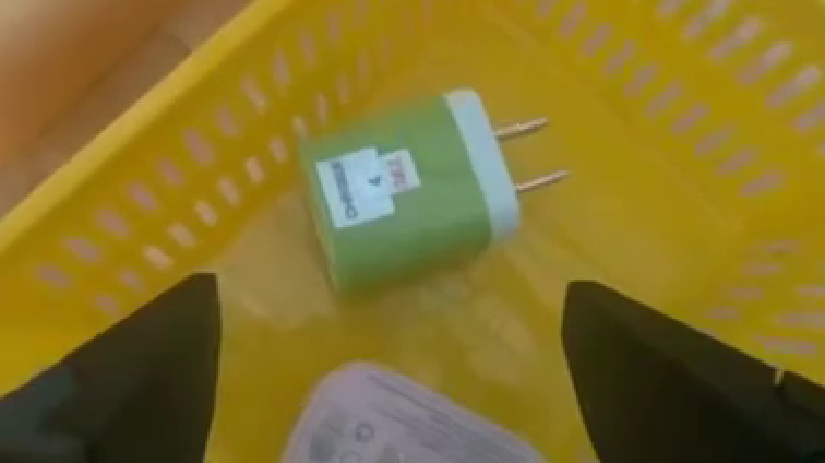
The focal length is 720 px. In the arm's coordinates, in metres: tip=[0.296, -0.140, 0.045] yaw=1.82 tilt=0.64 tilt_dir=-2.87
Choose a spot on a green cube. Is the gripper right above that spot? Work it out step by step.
Green cube: pixel (407, 188)
Spot straight below the gripper: (394, 354)
Error right in the picture: about 0.001 m
Error up in the picture: about 0.032 m
Picture right, in the arm's axes = (cos(yaw), sin(yaw)) = (cos(1.82), sin(1.82)) = (-0.247, 0.969)
Picture up, in the arm's axes = (-sin(yaw), cos(yaw)) = (-0.969, -0.247)
Move = error right * picture right + error up * picture up = 0.001 * (-0.247, 0.969) + 0.032 * (-0.969, -0.247) = (-0.031, -0.007) m
Goal = tip + move = (0.296, -0.140) + (-0.031, -0.007) = (0.265, -0.147) m
Distance to move = sqrt((-0.031)^2 + (-0.007)^2) = 0.032 m
Lined up (within 0.02 m)? 0.032 >= 0.02, so no
